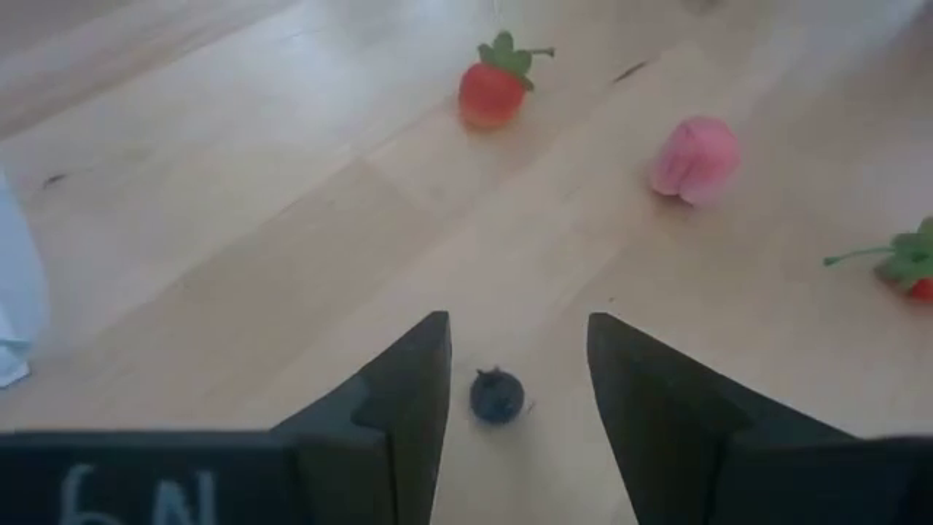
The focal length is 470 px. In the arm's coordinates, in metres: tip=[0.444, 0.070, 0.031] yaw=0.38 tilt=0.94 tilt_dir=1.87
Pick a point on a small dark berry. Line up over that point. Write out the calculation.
Small dark berry: at (496, 394)
Where the gripper would land: (488, 391)
Gap right in the picture: about 0.003 m
Gap up in the picture: about 0.000 m
Picture right, in the arm's axes = (cos(yaw), sin(yaw)) = (cos(0.38), sin(0.38)) = (0.929, 0.371)
Picture up, in the arm's axes = (-sin(yaw), cos(yaw)) = (-0.371, 0.929)
Move = gap right * picture right + gap up * picture up = 0.003 * (0.929, 0.371) + 0.000 * (-0.371, 0.929) = (0.003, 0.001) m
New position = tip + move = (0.444, 0.070) + (0.003, 0.001) = (0.447, 0.071) m
Distance to move = sqrt(0.003^2 + 0.001^2) = 0.003 m
Already lined up (within 0.02 m)? 0.003 < 0.02, so yes
